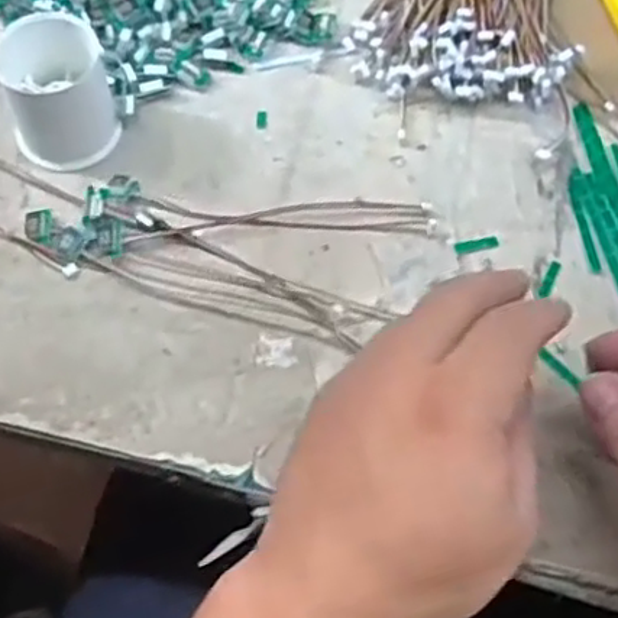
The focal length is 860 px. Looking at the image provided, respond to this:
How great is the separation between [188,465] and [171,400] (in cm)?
3.2

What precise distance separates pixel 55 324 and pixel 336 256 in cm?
13.8

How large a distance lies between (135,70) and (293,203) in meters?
0.116

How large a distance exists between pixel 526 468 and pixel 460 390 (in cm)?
4.1

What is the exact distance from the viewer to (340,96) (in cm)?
46.8

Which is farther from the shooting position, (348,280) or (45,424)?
(348,280)

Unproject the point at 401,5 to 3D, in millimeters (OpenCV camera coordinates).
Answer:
(49, -163, 488)

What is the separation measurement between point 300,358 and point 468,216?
0.114 metres

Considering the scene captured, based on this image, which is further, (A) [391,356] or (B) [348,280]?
(B) [348,280]

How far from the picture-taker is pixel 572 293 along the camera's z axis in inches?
16.34

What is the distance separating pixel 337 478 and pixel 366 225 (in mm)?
172

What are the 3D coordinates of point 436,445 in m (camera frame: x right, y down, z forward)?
(0.040, 0.043, 0.271)

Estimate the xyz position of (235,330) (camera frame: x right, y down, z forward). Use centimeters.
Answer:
(-3.5, 1.0, 39.9)

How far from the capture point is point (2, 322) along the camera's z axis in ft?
1.304

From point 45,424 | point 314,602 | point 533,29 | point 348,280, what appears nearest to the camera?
point 314,602

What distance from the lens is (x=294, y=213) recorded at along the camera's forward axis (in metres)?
0.432

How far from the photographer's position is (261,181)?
441 mm

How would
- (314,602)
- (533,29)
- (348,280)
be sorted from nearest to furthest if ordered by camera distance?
(314,602) < (348,280) < (533,29)

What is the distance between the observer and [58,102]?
0.421 meters

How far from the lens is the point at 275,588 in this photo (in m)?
0.280

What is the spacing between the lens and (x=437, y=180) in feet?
1.460

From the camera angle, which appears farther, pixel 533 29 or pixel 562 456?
pixel 533 29

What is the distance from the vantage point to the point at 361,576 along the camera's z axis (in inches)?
10.70
